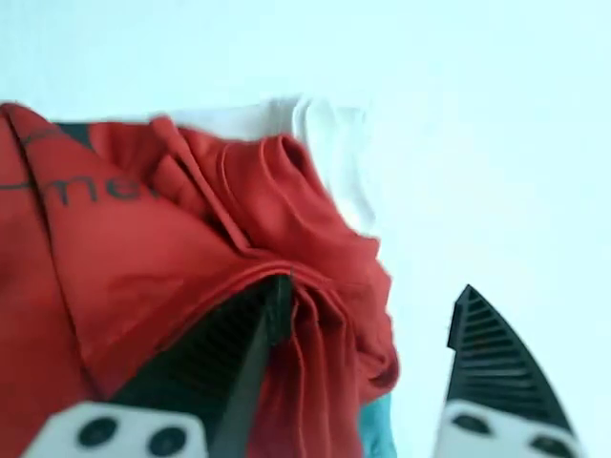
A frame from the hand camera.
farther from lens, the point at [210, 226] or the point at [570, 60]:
point at [570, 60]
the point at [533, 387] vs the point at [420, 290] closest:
point at [533, 387]
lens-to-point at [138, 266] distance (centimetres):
13.8
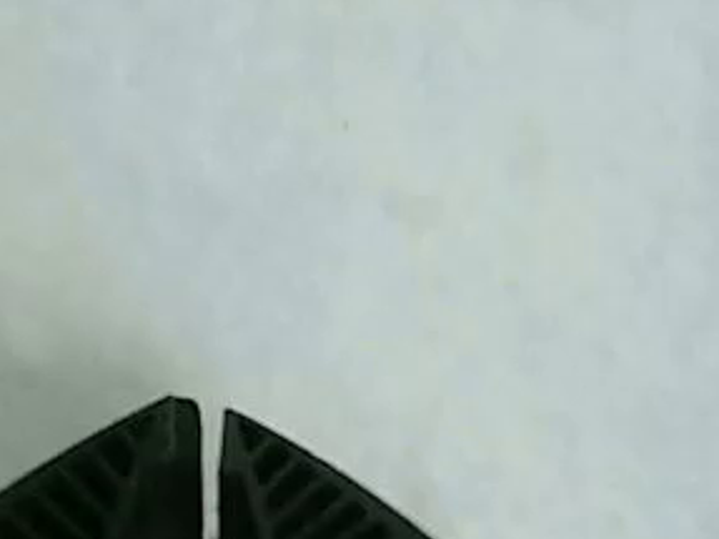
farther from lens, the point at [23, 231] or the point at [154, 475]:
point at [23, 231]
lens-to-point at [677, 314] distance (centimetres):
14.5
